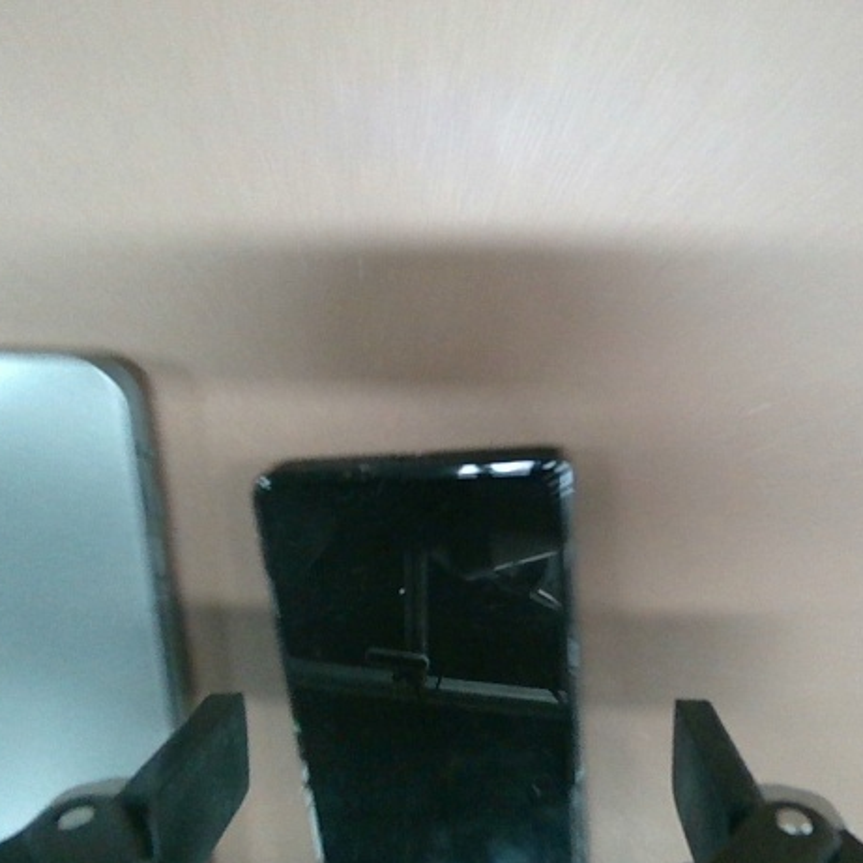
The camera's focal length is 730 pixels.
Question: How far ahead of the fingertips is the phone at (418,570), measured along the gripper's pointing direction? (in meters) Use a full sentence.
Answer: To be level with the phone at (418,570), the gripper must still advance 0.006 meters.

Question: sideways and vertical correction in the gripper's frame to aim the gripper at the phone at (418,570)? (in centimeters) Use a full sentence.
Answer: To line the gripper up with the phone at (418,570) in its own frame, it should move 1.1 centimeters left and 3.2 centimeters up.

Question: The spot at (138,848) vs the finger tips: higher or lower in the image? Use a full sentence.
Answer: In the image, the spot at (138,848) appears lower than the finger tips.

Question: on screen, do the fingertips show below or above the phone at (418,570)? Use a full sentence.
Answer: The fingertips appear below the phone at (418,570) in the picture.

